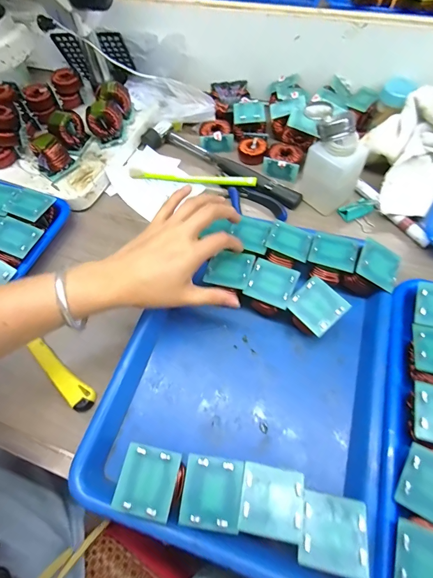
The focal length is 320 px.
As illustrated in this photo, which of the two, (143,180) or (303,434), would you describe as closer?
(303,434)

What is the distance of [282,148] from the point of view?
466 mm

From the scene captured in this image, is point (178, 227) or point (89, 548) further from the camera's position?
point (89, 548)

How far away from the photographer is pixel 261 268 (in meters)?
0.34

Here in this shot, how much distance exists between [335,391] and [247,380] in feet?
0.29

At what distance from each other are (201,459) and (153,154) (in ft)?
1.45

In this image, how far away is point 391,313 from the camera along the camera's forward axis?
1.070ft

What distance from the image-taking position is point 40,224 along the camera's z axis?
1.379 ft

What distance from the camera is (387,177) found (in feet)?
1.35

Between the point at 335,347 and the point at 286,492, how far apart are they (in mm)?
152

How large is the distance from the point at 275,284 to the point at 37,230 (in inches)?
11.60

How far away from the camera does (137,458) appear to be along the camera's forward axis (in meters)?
0.26

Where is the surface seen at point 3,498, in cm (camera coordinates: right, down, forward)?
(-31.4, 30.7, 46.9)

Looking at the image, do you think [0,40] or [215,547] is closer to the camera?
[215,547]

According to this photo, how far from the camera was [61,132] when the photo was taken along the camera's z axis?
444mm

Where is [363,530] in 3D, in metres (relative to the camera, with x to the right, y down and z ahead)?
(0.103, 0.170, 0.225)

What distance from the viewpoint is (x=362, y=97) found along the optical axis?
461mm

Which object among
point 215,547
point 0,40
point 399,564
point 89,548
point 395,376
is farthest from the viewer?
point 89,548

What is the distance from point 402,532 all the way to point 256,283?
0.740 feet

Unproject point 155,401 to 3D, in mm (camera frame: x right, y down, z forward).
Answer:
(-62, 115, 324)

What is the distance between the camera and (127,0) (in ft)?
1.62

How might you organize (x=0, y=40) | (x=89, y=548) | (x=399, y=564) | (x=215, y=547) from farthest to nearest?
(x=89, y=548), (x=0, y=40), (x=215, y=547), (x=399, y=564)

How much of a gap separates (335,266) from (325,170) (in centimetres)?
13.1
